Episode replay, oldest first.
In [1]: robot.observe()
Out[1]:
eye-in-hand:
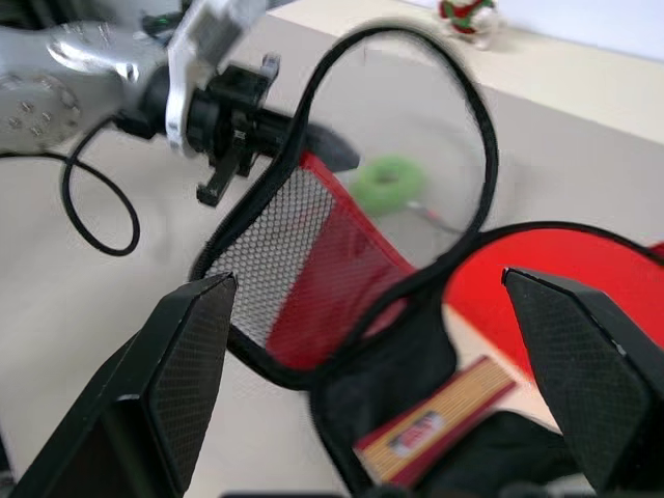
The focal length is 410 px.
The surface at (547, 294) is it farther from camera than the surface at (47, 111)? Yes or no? no
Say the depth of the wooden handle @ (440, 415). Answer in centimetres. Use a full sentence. Judging by eye, the wooden handle @ (440, 415) is 23.9 centimetres from the camera.
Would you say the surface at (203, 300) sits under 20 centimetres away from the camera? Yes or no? yes
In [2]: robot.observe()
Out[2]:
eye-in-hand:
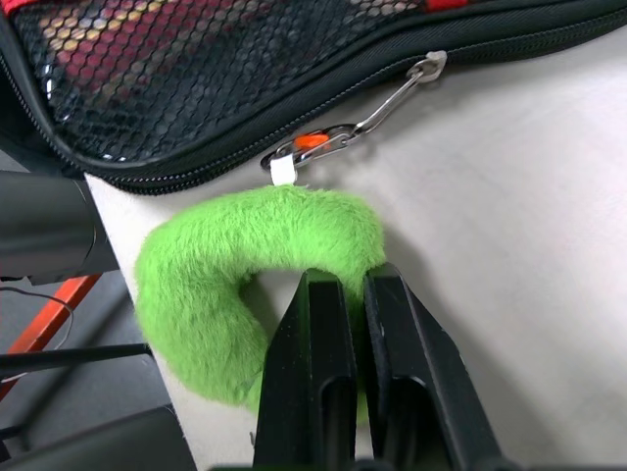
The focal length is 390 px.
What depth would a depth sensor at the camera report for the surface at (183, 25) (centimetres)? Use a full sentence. Relative to the camera, the surface at (183, 25) sits at a depth of 11.5 centimetres.
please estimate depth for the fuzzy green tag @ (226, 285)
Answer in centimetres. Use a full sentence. The camera depth at the fuzzy green tag @ (226, 285) is 9.6 centimetres.
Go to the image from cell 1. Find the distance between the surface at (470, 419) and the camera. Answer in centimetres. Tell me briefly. The surface at (470, 419) sits 23.6 centimetres from the camera.
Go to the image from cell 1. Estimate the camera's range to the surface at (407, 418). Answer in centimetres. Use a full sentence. The camera's distance to the surface at (407, 418) comes out to 23.8 centimetres.
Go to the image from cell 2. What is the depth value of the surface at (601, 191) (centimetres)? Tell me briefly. The depth of the surface at (601, 191) is 10.2 centimetres.
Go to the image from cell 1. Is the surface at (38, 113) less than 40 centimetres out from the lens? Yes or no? yes
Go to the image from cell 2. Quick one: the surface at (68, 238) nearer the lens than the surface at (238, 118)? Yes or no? no
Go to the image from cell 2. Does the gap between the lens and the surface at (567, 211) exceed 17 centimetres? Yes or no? no
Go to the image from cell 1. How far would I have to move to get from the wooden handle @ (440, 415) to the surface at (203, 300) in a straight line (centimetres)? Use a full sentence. The estimated distance from the surface at (203, 300) to the wooden handle @ (440, 415) is 20.1 centimetres.
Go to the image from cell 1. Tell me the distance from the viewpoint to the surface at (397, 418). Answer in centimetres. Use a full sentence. The camera's distance to the surface at (397, 418) comes out to 23.9 centimetres.
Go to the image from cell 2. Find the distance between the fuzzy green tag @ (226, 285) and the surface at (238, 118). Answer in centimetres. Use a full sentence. The Euclidean distance from the fuzzy green tag @ (226, 285) to the surface at (238, 118) measures 4.5 centimetres.
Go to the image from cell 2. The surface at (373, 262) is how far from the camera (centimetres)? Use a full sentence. The camera's distance to the surface at (373, 262) comes out to 8.8 centimetres.
